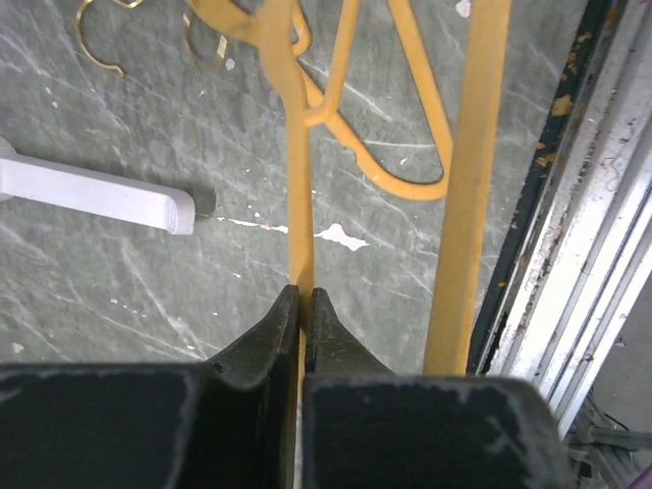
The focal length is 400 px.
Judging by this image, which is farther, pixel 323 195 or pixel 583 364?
pixel 583 364

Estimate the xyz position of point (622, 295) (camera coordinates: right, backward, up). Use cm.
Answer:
(23.4, -31.0, -3.8)

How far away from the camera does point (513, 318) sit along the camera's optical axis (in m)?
0.33

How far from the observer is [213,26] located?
0.891 ft

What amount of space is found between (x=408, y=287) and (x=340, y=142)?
131 mm

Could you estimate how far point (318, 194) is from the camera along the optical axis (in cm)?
31.0

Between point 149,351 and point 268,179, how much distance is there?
0.22 meters

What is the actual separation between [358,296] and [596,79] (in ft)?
0.75

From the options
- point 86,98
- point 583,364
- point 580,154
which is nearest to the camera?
point 580,154

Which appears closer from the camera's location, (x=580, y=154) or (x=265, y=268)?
(x=580, y=154)

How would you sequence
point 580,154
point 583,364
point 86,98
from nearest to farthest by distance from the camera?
point 580,154
point 86,98
point 583,364

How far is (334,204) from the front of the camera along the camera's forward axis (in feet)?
1.02

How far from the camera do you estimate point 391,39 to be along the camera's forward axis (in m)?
0.26

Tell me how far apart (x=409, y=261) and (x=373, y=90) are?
0.437 ft

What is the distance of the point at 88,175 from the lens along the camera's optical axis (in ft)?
1.01

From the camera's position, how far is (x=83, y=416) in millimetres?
40

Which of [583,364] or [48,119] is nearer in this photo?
[48,119]

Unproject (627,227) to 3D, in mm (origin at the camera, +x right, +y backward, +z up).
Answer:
(223, -291, 14)

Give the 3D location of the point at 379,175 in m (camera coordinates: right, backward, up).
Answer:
(0.040, -0.296, 0.053)

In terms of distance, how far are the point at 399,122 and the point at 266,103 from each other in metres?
0.10

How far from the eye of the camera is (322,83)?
276 millimetres

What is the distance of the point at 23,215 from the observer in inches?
13.66

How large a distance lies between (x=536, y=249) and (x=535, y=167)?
0.208ft
